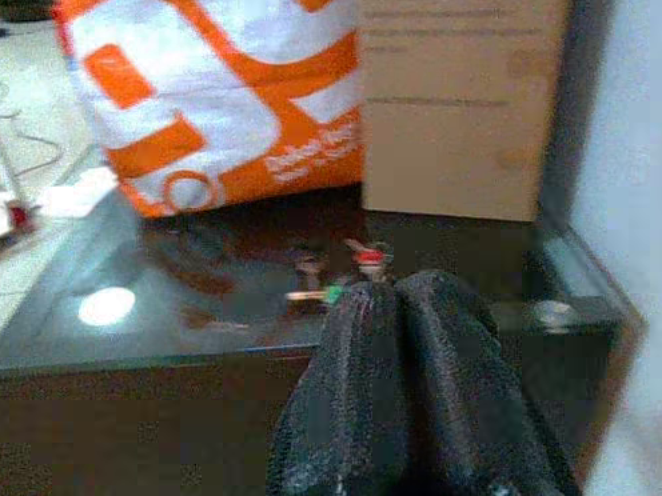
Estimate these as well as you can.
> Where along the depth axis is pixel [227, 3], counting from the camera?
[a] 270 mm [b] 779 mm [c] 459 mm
[c]
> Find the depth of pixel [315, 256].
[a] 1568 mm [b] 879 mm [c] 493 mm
[c]
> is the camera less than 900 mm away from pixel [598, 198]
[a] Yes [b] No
[a]
